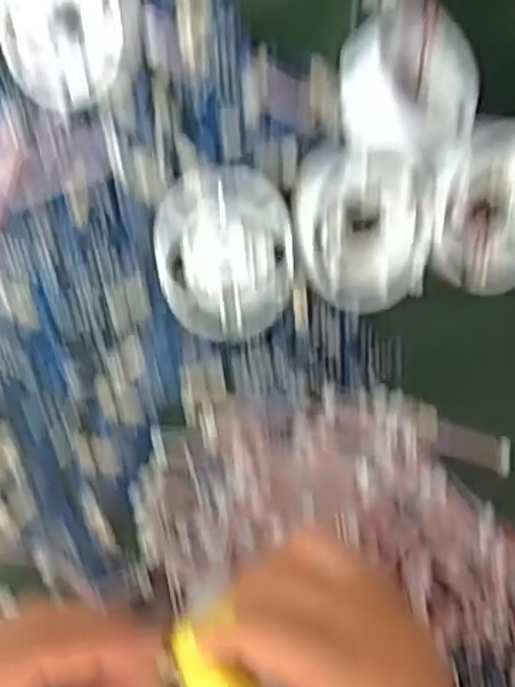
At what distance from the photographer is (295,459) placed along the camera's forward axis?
333mm

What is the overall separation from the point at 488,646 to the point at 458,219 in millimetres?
182

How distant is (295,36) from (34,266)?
0.504 ft

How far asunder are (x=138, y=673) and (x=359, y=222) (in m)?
0.20

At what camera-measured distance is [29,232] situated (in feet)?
1.10

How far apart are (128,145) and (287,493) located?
0.16 m

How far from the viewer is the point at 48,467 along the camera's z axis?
32.4 cm

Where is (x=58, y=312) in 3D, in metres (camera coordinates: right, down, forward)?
(-0.084, -0.012, 0.334)

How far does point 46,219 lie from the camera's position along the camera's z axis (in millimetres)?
335

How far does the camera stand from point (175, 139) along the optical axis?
1.150 feet

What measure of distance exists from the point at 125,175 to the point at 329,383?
0.12m

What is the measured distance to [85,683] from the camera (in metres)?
0.24

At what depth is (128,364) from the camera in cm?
33.5

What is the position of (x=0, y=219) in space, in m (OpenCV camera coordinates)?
(-0.108, -0.051, 0.339)

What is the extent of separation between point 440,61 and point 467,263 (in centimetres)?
8.4

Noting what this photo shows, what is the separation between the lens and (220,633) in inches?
9.36

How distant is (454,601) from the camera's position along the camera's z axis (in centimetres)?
33.6

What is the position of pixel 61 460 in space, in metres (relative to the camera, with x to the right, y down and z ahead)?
(-0.082, 0.049, 0.325)
